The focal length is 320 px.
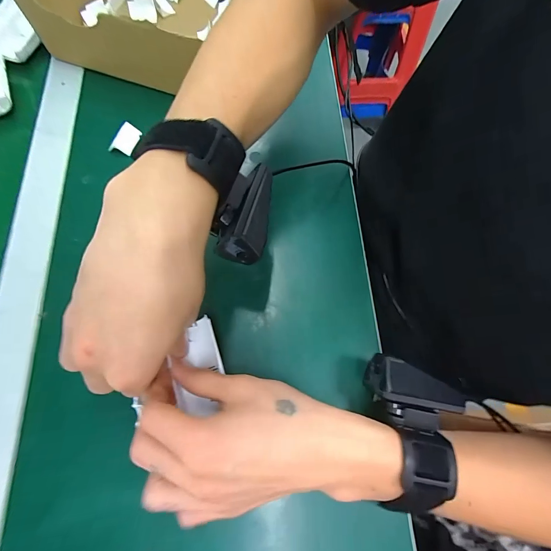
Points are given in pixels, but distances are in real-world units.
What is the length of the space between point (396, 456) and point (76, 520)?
232 millimetres

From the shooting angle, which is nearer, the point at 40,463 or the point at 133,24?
the point at 40,463

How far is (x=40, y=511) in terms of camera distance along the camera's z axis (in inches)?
9.06

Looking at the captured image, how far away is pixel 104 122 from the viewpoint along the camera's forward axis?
357 mm

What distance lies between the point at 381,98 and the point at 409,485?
1.182 metres

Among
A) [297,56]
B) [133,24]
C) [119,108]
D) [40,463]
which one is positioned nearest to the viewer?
[297,56]

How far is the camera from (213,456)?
0.585 ft

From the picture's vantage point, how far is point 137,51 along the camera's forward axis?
32.0cm

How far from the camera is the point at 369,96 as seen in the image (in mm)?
1056

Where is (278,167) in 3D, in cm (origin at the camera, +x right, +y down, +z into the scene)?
(0.4, -14.2, 41.6)

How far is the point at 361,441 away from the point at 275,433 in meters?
0.053

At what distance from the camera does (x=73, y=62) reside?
1.212ft

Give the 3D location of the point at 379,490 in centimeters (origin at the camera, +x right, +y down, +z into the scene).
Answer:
(6.5, 13.5, 19.9)

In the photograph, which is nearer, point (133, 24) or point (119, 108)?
point (133, 24)

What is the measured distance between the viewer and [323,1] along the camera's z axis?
0.218 metres

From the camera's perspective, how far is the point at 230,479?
0.182m

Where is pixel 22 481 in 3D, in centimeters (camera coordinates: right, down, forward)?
(-18.9, 15.4, 23.7)

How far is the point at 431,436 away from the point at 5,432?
12.60 inches

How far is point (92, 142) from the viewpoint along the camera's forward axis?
34.8 cm

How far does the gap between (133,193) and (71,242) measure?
0.598 ft

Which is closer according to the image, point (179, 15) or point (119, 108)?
point (119, 108)

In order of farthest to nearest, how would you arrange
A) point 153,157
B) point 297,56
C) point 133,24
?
point 133,24 → point 297,56 → point 153,157

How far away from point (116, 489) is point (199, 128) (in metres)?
0.263
